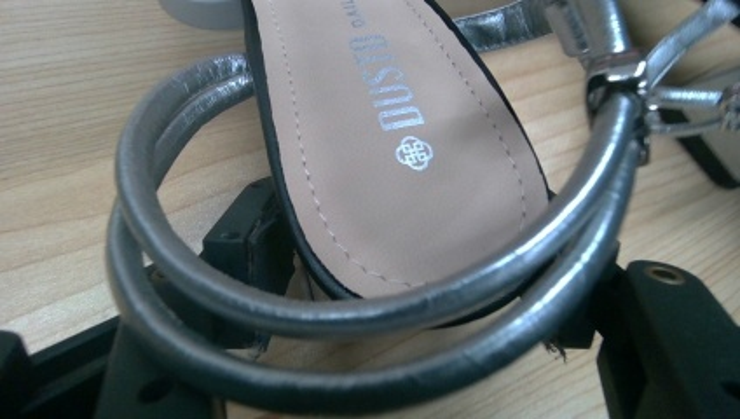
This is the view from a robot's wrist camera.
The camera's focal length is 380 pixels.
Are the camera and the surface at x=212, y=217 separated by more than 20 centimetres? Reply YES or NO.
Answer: NO
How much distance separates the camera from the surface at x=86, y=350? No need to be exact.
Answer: It's roughly 6 centimetres from the lens.
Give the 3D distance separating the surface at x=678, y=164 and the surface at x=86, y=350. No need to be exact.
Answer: About 21 centimetres.
